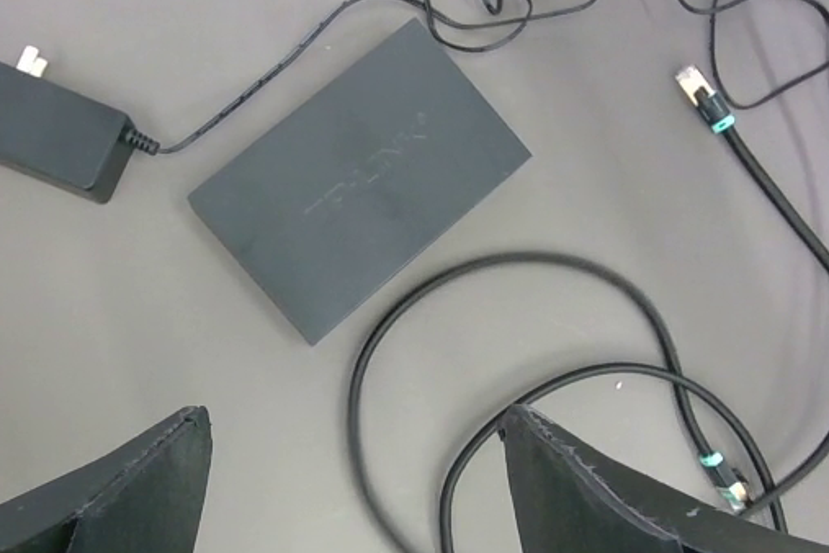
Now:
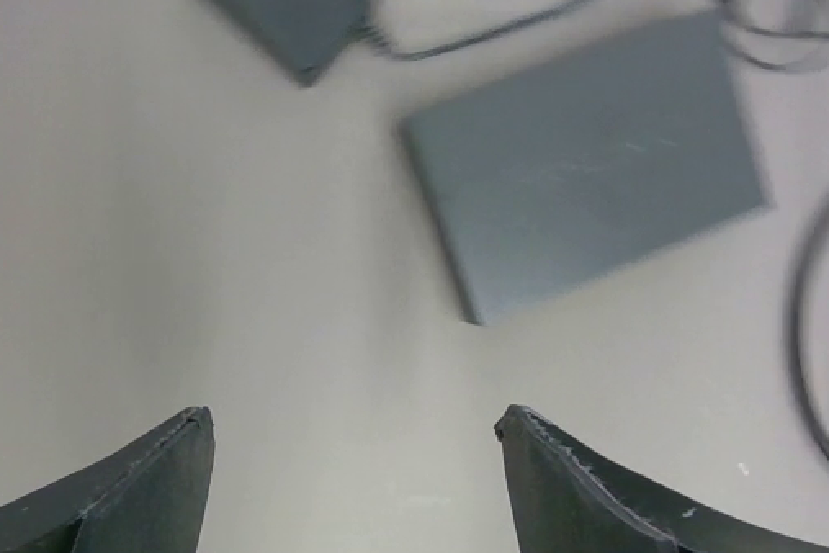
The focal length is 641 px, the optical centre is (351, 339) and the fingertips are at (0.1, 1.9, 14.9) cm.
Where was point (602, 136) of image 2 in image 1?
[359, 151]
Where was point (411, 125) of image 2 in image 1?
[191, 201]
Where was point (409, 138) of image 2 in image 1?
[195, 211]
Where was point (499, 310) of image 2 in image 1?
[326, 326]
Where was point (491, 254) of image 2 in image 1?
[303, 282]
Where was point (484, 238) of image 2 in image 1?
[292, 270]
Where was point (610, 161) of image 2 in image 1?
[375, 168]
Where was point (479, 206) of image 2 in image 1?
[279, 246]
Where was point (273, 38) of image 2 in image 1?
[52, 174]
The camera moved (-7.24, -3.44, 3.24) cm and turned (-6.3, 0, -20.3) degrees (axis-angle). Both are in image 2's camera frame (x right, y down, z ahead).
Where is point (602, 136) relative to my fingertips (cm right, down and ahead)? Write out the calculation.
Match in image 1: (359, 151)
Lens distortion: small
Corrected for the turn = (359, 151) rotated by (6.3, 0, 20.3) degrees = (439, 88)
Disparity in x = 439 - 602 = -163 px
Pixels from centre = 439 - 351 = 88 px
Depth = (focal length * move right - pixels from centre * move ahead) / disparity = (641 * (-7.24) - 88 * 3.24) / (-163) = (-4640.84 - 285.12) / (-163) = -4925.96 / (-163) = 30.2 cm
Right of the camera ~ 11.9 cm
Down from the camera ~ -9.7 cm
Offset = (right, down, depth) - fingertips = (11.9, -9.7, 30.2) - (0.1, 1.9, 14.9) = (11.8, -11.6, 15.3) cm
Between the fingers? no
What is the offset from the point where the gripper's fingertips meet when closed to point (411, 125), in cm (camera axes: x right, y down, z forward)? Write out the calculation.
Match in image 1: (191, 201)
Lens distortion: small
Corrected for the turn = (191, 201) rotated by (6.3, 0, 20.3) degrees = (258, 77)
Disparity in x = 258 - 411 = -153 px
Pixels from centre = 258 - 351 = -93 px
Depth = (focal length * move right - pixels from centre * move ahead) / disparity = (641 * (-7.24) - (-93) * 3.24) / (-153) = (-4640.84 - (-301.32)) / (-153) = -4339.52 / (-153) = 28.4 cm
Right of the camera = (x - centre x) * depth / focal length = (411 - 351) * 28.4 / 641 = 2.7 cm
Down from the camera = (y - centre y) * depth / focal length = (125 - 339) * 28.4 / 641 = -9.5 cm
Offset = (right, down, depth) - fingertips = (2.7, -9.5, 28.4) - (0.1, 1.9, 14.9) = (2.6, -11.4, 13.5) cm
Between the fingers? no
